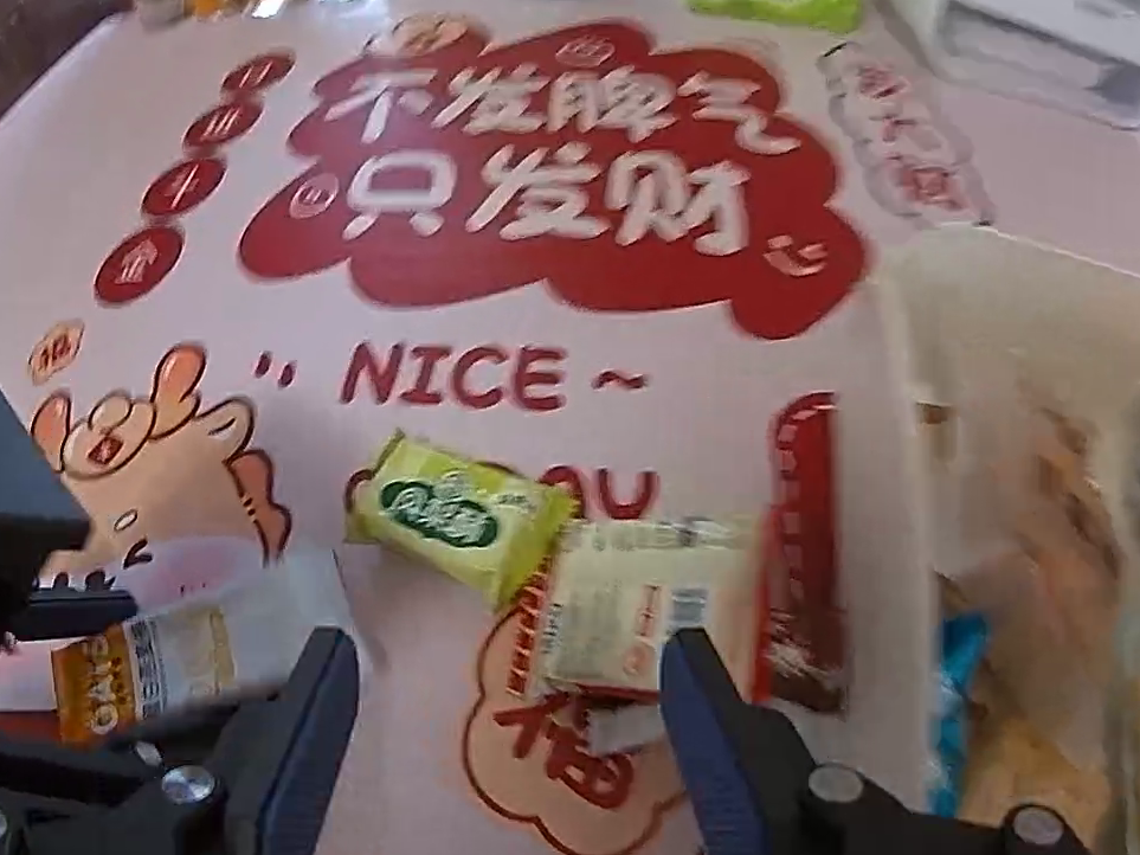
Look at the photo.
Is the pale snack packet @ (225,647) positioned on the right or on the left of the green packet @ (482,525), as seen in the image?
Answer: left
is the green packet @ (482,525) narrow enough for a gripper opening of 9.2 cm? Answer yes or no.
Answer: yes
